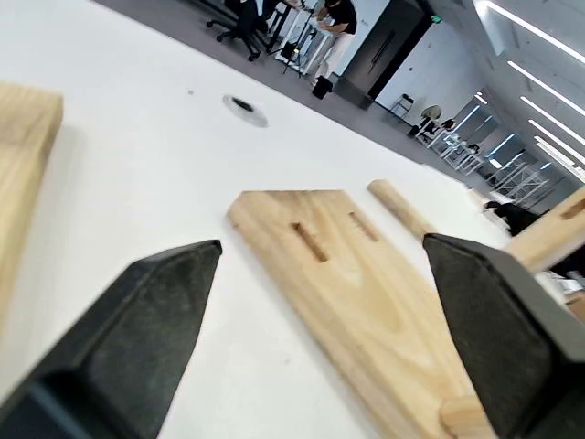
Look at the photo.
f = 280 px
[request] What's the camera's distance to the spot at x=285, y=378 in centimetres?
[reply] 15.9 centimetres
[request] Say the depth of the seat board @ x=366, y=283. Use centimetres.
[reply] 22.2 centimetres
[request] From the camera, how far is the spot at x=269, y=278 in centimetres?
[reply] 20.2 centimetres
